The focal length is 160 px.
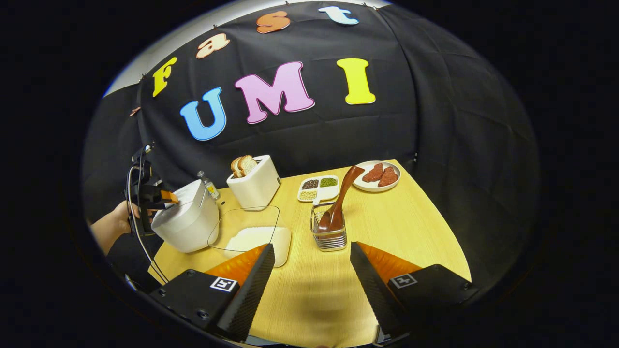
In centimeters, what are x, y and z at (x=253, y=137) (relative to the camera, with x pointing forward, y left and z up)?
(74.6, 29.4, 24.0)

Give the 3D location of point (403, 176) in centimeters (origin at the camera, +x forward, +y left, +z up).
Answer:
(52.7, -36.3, 0.9)

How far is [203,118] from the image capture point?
649mm

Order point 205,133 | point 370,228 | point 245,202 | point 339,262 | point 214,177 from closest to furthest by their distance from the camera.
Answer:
point 339,262 < point 370,228 < point 245,202 < point 205,133 < point 214,177

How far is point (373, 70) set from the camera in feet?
1.816

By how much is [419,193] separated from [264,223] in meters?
0.533

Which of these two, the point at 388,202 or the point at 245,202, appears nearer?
the point at 388,202

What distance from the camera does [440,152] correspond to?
1.932 ft

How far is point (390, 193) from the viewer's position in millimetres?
467

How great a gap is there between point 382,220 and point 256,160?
1.790ft

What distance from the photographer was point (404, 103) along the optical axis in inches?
25.15

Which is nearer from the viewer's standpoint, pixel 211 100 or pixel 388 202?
pixel 388 202

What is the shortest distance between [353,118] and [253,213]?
0.663 meters

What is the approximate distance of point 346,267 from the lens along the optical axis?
28.5 cm

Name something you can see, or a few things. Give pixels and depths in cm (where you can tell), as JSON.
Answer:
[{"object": "brown wooden spoon", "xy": [341, 198], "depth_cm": 35.0}, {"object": "rice cooker", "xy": [186, 220], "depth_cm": 33.6}, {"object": "wooden table", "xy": [411, 227], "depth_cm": 32.5}, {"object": "white toaster", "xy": [254, 181], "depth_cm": 51.8}, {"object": "clear tray", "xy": [244, 212]}, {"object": "clear chopstick holder", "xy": [329, 237]}]

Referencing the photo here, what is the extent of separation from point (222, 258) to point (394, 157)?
3.294 feet

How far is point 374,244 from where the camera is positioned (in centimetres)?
32.2

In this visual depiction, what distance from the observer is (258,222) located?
1.599 feet
